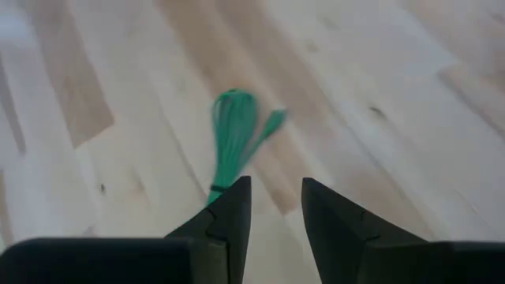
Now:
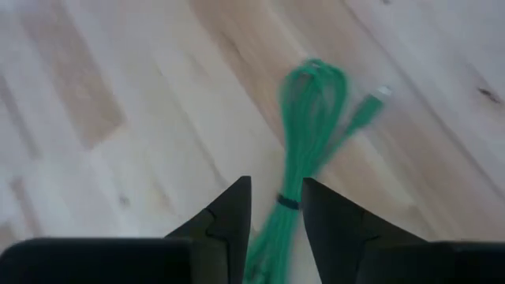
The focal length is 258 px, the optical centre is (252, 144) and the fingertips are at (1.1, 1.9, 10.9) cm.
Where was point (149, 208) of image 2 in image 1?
[125, 195]
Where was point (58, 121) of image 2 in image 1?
[52, 121]
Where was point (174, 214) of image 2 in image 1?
[148, 202]
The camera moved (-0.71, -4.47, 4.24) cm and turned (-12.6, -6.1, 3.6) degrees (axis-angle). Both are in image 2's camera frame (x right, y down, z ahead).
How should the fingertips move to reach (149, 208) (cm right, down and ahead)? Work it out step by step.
In image 1: (125, 195)
Lens distortion: small
Corrected for the turn = (125, 195) rotated by (12.6, 6.1, -3.6) degrees = (161, 143)
Parallax in y = 143 − 208 = -65 px
Pixels from centre = 143 − 144 = -1 px
Depth = (focal length × move down − pixels from centre × move ahead) / parallax = (258 × (-4.47) − (-1) × 4.24) / (-65) = (-1153.26 − (-4.24)) / (-65) = -1149.02 / (-65) = 17.7 cm
Right of the camera = (x − centre x) × depth / focal length = (149 − 252) × 17.7 / 258 = -7.1 cm
Down from the camera = (y − centre y) × depth / focal length = (208 − 144) × 17.7 / 258 = 4.4 cm
From the fingertips = (right, down, depth) − fingertips = (-7.1, 4.4, 17.7) − (1.1, 1.9, 10.9) = (-8.2, 2.5, 6.8) cm
Between the fingers? no
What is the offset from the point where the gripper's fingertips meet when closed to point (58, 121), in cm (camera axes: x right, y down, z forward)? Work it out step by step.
In image 1: (52, 121)
Lens distortion: small
Corrected for the turn = (52, 121) rotated by (12.6, 6.1, -3.6) degrees = (84, 77)
Parallax in y = 77 − 121 = -44 px
Pixels from centre = 77 − 144 = -67 px
Depth = (focal length × move down − pixels from centre × move ahead) / parallax = (258 × (-4.47) − (-67) × 4.24) / (-44) = (-1153.26 − (-284.08)) / (-44) = -869.18 / (-44) = 19.8 cm
Right of the camera ≈ -15.1 cm
Down from the camera ≈ -1.8 cm
From the fingertips = (right, down, depth) − fingertips = (-15.1, -1.8, 19.8) − (1.1, 1.9, 10.9) = (-16.2, -3.7, 8.9) cm
Between the fingers? no
